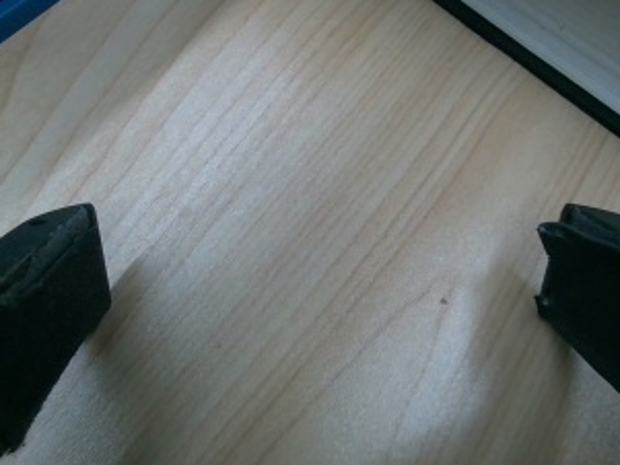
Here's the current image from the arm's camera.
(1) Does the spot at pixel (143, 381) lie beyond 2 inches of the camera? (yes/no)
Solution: yes
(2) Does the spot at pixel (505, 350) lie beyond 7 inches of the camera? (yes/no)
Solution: no
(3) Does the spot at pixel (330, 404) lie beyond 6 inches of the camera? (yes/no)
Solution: no
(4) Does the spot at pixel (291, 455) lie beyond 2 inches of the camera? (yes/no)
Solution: yes
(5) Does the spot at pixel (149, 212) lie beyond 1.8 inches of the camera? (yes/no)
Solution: yes
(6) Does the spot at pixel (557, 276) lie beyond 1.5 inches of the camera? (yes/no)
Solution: yes
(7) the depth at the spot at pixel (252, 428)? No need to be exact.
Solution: around 3 inches
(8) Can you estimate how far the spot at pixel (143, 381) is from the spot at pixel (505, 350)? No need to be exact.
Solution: around 3 inches
